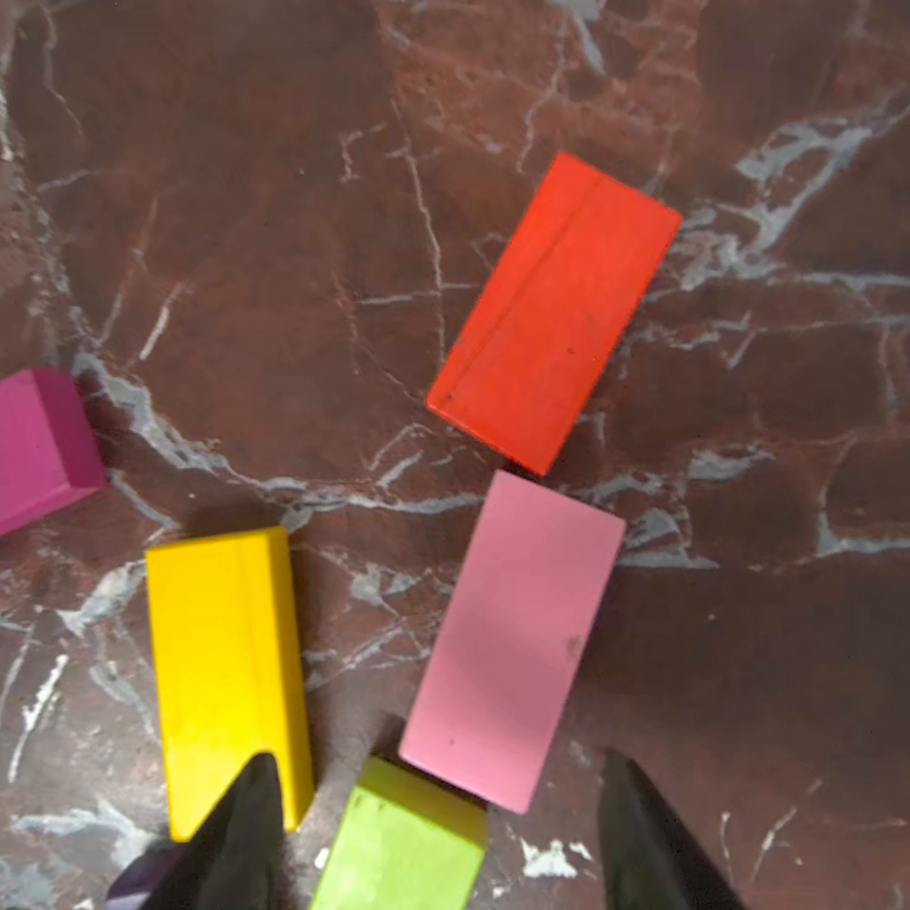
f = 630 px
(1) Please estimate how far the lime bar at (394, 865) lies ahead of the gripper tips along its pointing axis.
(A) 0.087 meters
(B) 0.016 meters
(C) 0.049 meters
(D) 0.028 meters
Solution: B
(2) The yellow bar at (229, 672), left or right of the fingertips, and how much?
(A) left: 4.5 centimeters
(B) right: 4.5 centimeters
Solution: A
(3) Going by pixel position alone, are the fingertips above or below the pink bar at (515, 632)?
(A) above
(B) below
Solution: B
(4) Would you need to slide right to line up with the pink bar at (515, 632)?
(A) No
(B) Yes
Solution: B
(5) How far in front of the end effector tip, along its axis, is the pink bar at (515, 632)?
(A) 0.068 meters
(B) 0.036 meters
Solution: B
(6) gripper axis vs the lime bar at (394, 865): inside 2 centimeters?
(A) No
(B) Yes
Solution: A
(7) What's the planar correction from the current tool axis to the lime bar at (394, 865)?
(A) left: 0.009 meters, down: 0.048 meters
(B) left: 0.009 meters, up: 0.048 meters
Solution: A
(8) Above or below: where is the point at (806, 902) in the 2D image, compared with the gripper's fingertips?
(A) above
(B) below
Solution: B
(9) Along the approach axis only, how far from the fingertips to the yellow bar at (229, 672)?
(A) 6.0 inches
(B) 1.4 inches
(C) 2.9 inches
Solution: B
